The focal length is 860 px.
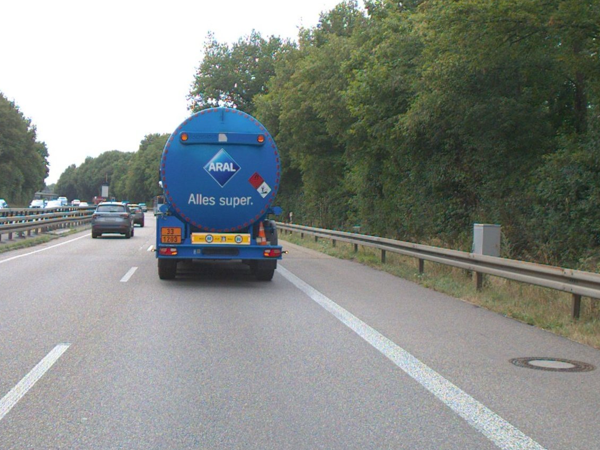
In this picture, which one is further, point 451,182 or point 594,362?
point 451,182

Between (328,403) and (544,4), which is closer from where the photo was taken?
(328,403)

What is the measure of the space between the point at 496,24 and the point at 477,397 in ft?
45.0

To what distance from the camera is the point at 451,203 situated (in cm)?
2719

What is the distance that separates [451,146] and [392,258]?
513 centimetres

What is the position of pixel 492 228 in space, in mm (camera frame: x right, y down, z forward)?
(4287, 71, 19559)

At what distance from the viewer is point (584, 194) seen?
1914 cm

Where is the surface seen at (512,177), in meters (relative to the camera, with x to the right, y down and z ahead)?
(5.56, -1.20, 22.95)

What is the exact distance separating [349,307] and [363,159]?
26.8 metres

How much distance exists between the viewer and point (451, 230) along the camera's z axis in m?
26.5

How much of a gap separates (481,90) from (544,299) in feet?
34.3

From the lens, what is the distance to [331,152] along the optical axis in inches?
1944

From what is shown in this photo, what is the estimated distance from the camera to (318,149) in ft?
159

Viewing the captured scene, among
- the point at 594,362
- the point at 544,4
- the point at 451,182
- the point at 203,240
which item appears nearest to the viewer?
the point at 594,362

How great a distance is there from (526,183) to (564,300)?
30.2 feet

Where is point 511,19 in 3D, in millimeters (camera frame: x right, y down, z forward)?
(4453, -4139, 18386)

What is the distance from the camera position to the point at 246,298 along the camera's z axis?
1493 cm

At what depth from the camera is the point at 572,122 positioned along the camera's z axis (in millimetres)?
24473

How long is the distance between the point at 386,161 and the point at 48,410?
101 feet

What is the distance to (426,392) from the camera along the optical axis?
7.50m

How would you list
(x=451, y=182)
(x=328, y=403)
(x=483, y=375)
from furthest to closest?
(x=451, y=182) > (x=483, y=375) > (x=328, y=403)

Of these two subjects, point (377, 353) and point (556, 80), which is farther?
point (556, 80)

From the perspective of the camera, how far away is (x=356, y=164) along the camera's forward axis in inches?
1605
